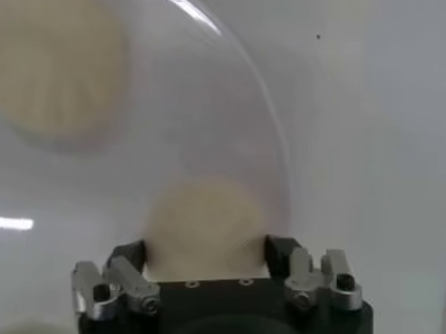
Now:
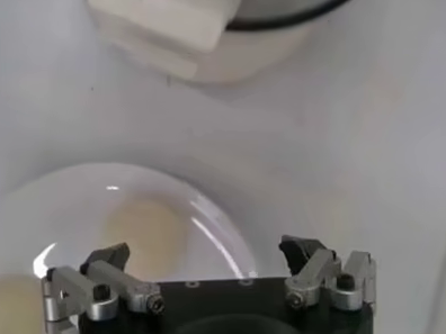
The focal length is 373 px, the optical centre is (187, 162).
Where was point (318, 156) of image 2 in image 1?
out of view
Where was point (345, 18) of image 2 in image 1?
out of view
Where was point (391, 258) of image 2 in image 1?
[425, 40]
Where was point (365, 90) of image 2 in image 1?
out of view
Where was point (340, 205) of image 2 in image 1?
out of view
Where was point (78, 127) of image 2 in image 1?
out of view
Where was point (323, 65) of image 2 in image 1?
out of view
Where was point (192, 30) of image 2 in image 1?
out of view
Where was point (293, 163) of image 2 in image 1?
out of view
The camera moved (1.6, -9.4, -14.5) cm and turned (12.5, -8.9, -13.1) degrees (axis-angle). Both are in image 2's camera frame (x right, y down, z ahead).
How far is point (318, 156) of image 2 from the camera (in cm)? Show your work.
In image 1: out of view, so can't triangulate
Estimated depth ~ 42.5 cm
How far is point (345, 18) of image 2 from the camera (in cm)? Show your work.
In image 1: out of view, so can't triangulate
Estimated depth ~ 45.2 cm
